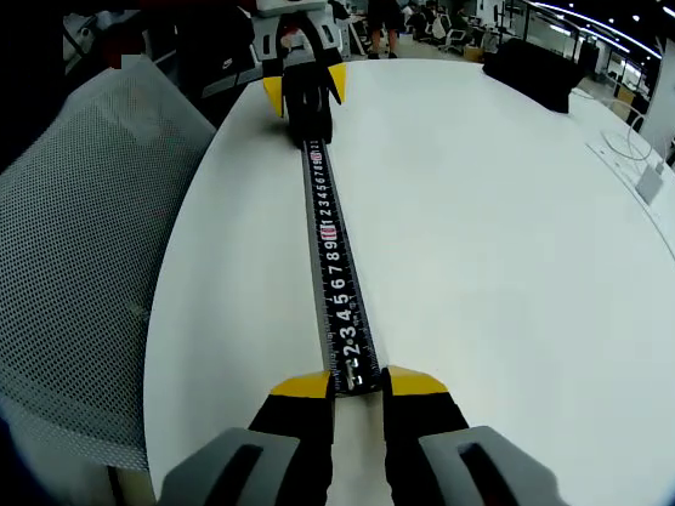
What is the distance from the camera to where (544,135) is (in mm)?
256

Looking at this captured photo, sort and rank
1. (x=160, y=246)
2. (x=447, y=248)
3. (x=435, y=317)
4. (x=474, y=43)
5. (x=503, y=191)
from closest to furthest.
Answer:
(x=435, y=317), (x=447, y=248), (x=503, y=191), (x=160, y=246), (x=474, y=43)

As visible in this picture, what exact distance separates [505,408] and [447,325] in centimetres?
6.3

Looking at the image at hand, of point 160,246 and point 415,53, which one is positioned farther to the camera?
point 415,53

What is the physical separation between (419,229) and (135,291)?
250 mm

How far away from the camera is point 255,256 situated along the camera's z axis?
0.600 ft

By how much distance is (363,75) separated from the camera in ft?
1.38

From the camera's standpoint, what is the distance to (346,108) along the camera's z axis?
12.53 inches

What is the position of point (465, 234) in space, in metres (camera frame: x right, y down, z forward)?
(0.093, -0.013, 0.172)

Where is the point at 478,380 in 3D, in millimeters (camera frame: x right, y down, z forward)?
(77, 71, 114)

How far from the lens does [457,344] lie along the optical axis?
129 millimetres

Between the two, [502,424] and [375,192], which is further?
[375,192]

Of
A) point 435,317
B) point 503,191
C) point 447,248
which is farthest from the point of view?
point 503,191

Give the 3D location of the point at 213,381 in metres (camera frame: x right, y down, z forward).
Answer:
(-0.077, 0.079, 0.131)

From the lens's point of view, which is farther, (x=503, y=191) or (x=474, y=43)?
(x=474, y=43)

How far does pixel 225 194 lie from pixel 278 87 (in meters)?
0.13

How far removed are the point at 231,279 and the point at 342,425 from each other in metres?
0.12

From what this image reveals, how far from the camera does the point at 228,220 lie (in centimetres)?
21.0

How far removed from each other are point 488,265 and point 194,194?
281 millimetres

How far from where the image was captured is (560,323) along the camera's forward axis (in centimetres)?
12.0

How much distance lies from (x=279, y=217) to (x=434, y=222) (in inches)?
4.73

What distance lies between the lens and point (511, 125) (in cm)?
27.0

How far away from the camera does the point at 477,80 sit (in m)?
0.39
